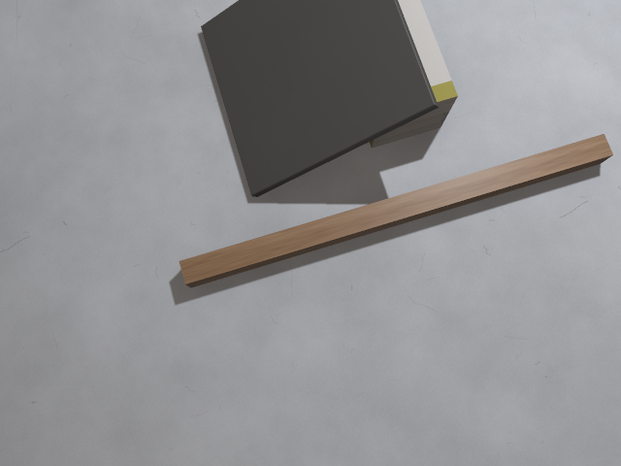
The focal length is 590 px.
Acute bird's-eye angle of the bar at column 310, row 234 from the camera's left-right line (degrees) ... 17
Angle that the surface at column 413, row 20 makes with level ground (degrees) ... 0
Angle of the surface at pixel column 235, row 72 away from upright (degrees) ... 59
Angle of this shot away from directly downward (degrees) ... 12
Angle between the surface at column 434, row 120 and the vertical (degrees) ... 0
